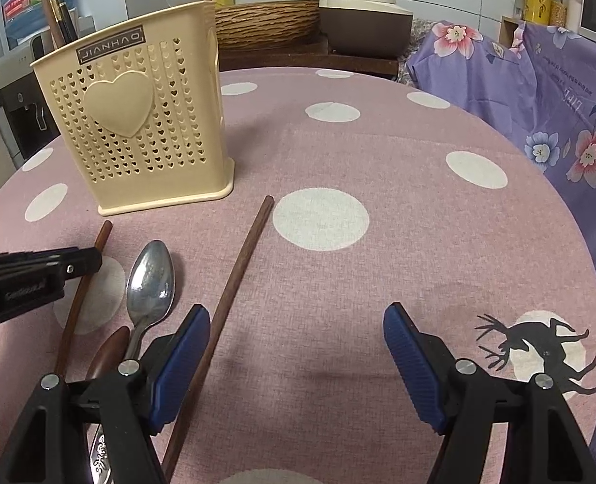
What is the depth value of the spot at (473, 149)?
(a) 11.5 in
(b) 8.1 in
a
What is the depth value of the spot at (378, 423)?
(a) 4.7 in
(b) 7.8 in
a
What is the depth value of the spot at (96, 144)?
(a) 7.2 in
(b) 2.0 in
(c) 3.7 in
a
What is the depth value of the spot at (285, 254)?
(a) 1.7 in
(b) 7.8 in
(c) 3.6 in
b
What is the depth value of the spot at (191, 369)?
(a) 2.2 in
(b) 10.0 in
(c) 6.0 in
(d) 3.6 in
d
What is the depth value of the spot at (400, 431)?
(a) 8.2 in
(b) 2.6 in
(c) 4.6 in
c
